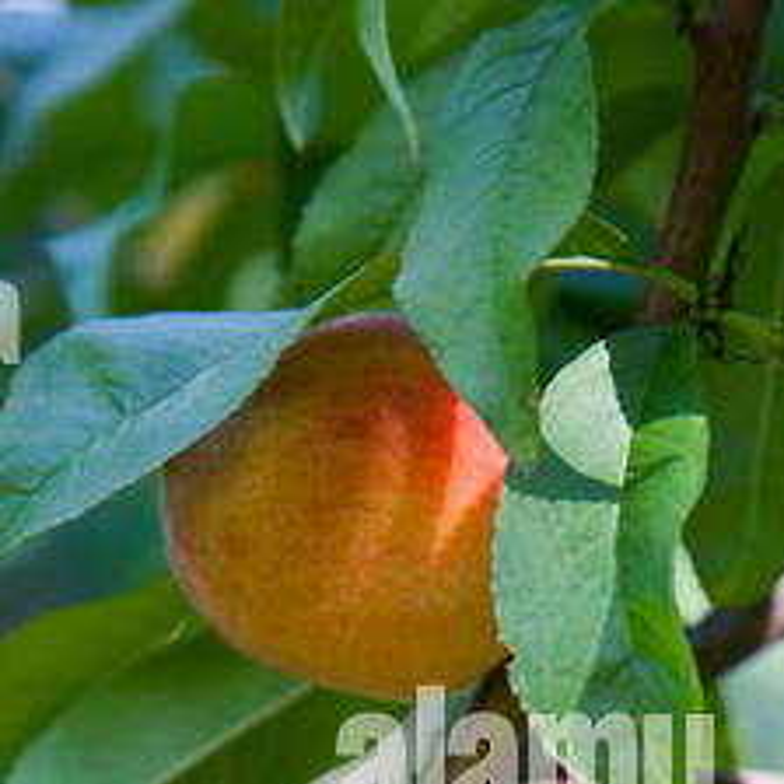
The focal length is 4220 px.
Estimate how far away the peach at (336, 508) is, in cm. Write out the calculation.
Endpoints: (365, 314), (362, 697)
Actual size ≈ 6.2 cm
Apparent size = √((365 − 362)² + (697 − 314)²) = 383 px
Depth = focal length × actual size ÷ apparent size = 4220 × 6.2 ÷ 383 = 68.3 cm
